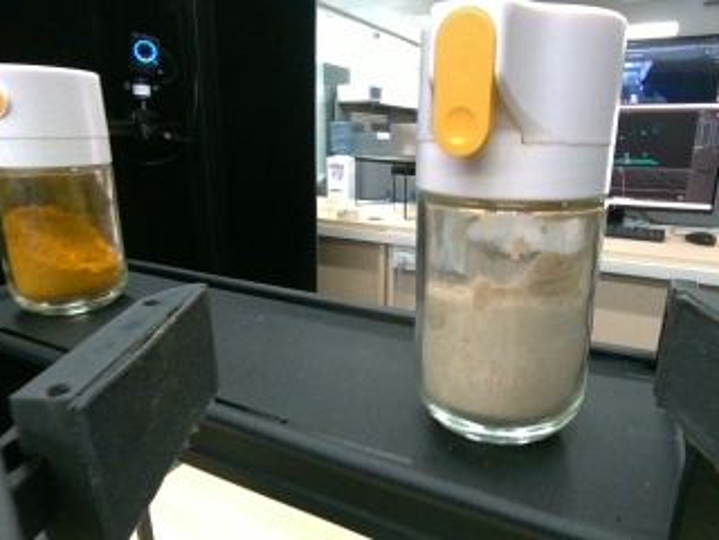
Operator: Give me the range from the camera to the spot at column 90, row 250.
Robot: about 24.5 cm
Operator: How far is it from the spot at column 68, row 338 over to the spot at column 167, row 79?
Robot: about 117.4 cm
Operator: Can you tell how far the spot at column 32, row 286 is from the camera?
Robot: about 24.0 cm
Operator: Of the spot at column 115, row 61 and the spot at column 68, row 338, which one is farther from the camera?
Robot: the spot at column 115, row 61
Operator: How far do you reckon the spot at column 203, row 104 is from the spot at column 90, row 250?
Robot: about 112.8 cm
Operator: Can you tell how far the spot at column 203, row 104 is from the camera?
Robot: about 126.2 cm
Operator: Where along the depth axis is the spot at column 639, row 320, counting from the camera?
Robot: about 118.3 cm
